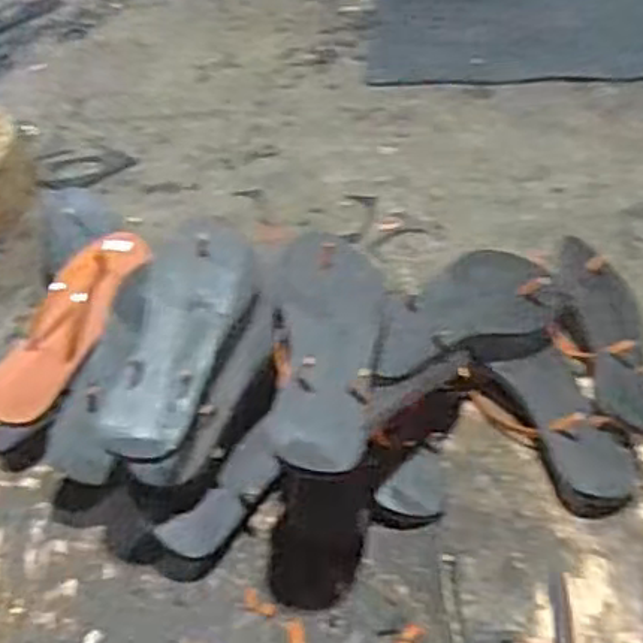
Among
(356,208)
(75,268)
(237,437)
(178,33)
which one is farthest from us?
(178,33)

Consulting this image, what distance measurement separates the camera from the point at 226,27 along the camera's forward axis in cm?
134.9

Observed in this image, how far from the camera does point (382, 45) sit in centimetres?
125.7

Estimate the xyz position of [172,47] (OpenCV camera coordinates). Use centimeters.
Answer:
(-23.0, -42.3, 131.2)

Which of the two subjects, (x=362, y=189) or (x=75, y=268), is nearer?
(x=75, y=268)

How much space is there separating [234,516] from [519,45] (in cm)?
83.7

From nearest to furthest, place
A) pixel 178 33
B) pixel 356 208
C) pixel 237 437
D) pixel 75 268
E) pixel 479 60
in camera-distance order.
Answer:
1. pixel 237 437
2. pixel 75 268
3. pixel 356 208
4. pixel 479 60
5. pixel 178 33

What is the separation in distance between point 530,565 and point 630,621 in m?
0.08

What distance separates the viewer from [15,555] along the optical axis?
72.6 cm

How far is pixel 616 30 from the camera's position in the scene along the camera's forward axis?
1246 mm

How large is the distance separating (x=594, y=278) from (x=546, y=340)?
7.5 centimetres

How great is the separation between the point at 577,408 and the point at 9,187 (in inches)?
27.74

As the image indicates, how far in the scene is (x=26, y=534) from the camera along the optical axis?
0.74m

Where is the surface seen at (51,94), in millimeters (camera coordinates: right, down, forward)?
(-397, -333, 1250)

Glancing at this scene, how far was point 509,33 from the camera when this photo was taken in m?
1.23

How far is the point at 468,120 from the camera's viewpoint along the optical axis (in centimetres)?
111.4

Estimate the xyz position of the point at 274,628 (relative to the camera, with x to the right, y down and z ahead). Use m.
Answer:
(-0.036, 0.236, 0.671)

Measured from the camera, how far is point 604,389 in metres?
0.79

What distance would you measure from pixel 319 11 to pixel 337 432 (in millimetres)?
937

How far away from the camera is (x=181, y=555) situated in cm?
69.0

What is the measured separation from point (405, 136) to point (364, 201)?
0.13 m

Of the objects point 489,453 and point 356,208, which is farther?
point 356,208

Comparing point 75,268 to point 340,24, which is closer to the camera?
point 75,268
